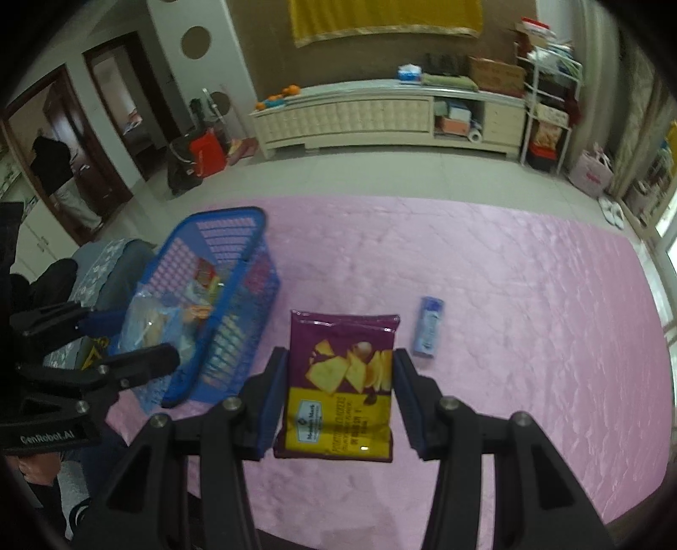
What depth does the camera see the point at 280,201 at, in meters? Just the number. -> 0.52
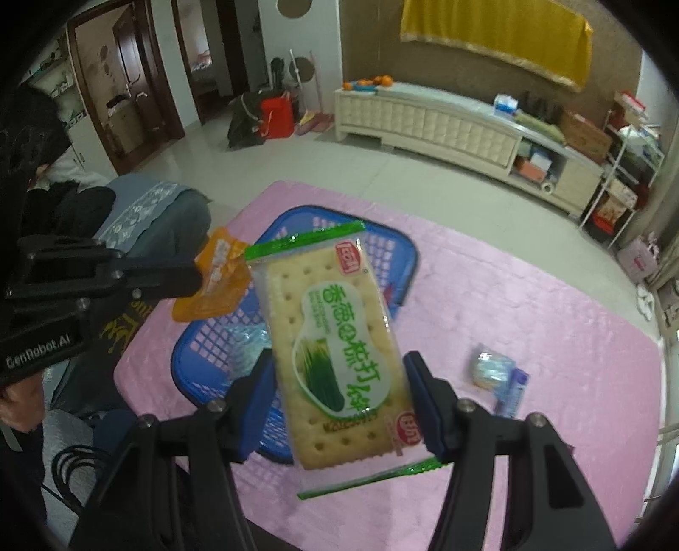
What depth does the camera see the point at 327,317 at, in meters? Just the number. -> 0.13
